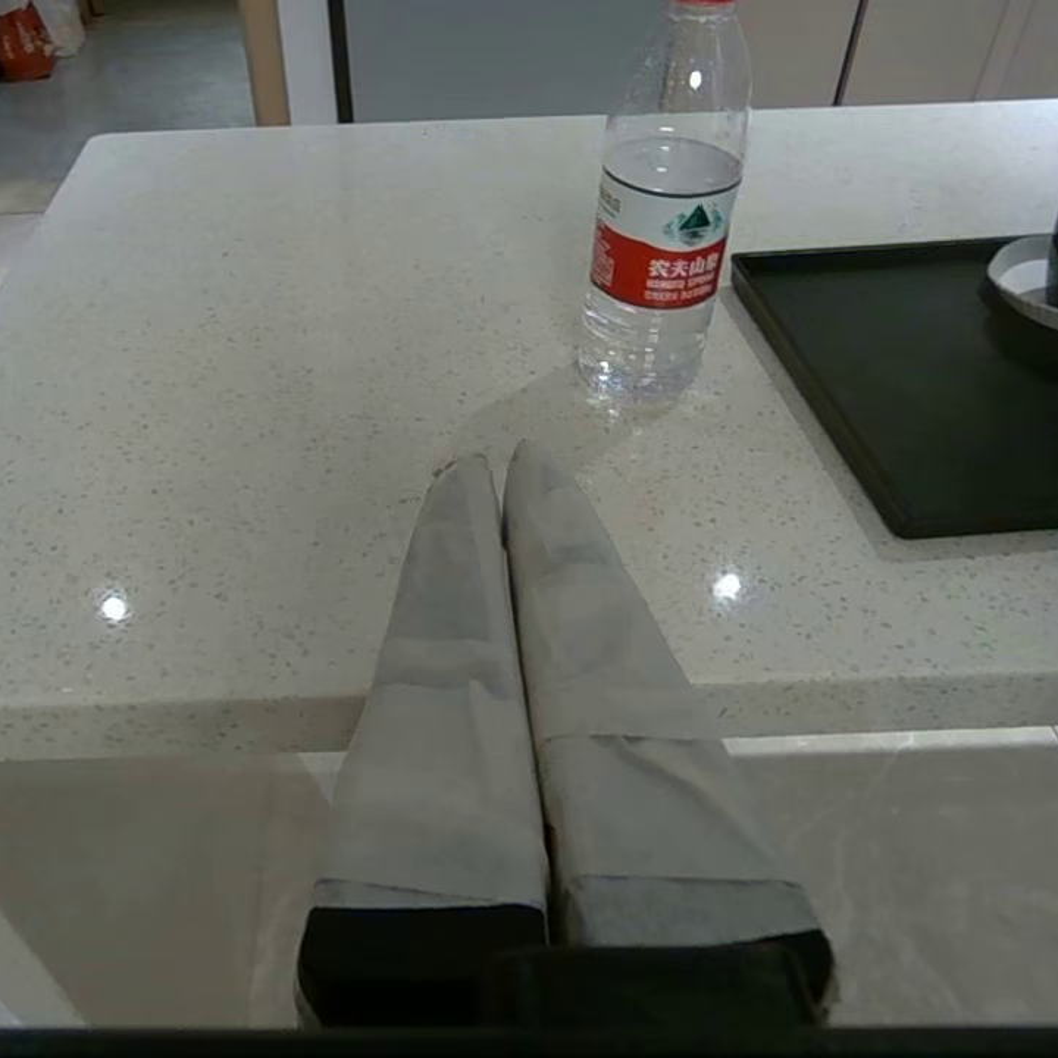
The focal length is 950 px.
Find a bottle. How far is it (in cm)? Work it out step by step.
Pixel: (681, 119)
Edge pixels: (600, 190), (731, 206)
Span in the image = √((731 − 600)² + (206 − 190)²) = 132 px
Physical span ≈ 5.9 cm
Depth = focal length × physical span ÷ span in the image = 950 × 5.9 ÷ 132 = 42.5 cm
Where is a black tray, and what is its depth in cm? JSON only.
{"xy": [1007, 423], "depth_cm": 46.3}
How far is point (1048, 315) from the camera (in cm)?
51.9
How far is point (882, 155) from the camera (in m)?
0.712
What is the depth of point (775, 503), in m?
0.436
